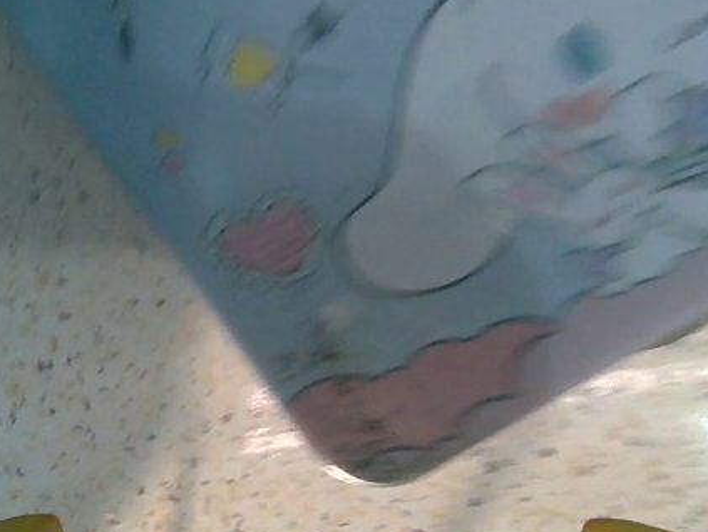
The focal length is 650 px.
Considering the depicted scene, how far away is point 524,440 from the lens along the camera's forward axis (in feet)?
0.636

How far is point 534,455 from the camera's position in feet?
0.638

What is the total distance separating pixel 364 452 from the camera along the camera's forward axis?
11.3cm

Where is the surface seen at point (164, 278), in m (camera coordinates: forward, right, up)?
(0.190, -0.056, -0.004)

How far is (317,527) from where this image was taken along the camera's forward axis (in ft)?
0.661

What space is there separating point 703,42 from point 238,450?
0.159 metres

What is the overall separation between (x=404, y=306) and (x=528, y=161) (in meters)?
0.030

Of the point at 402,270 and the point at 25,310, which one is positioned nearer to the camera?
the point at 402,270

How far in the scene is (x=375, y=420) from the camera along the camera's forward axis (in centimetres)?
11.2

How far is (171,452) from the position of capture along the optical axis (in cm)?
19.9

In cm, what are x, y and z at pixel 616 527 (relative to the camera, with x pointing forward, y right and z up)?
(8.4, 3.4, -3.4)

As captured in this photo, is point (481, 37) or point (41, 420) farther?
point (41, 420)

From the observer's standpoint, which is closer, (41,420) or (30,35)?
(30,35)

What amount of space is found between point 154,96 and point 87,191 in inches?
3.64

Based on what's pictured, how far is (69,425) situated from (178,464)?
3.7 centimetres

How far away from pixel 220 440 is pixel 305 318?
10.4 centimetres

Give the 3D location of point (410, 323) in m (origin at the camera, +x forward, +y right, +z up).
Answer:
(0.110, 0.009, -0.010)

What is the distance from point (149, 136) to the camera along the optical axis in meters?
0.107

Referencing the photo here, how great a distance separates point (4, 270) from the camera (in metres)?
0.192

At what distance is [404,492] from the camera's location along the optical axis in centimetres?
19.8

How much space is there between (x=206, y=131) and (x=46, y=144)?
102mm
